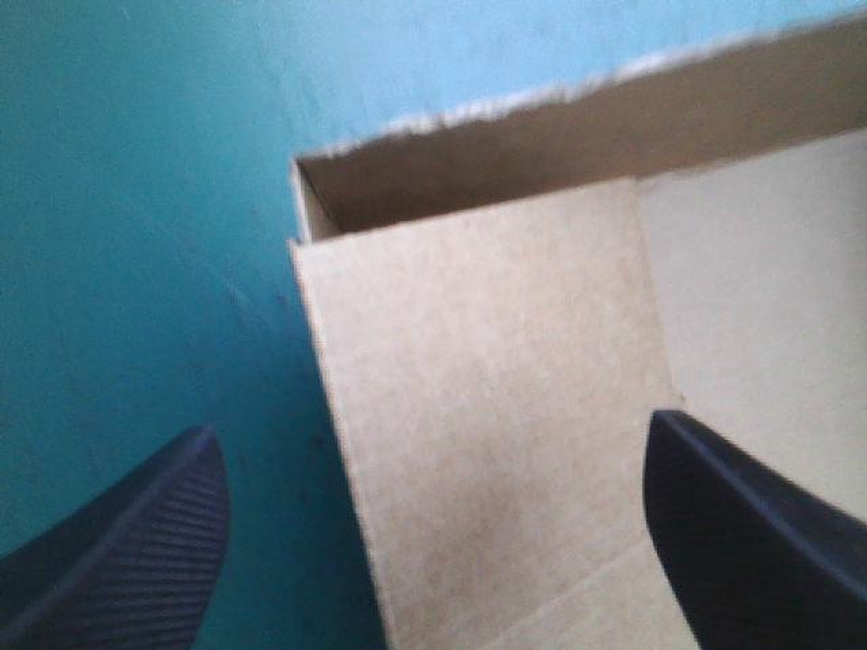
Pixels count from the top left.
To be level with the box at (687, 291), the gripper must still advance 118 millimetres.
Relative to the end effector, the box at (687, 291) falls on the right.
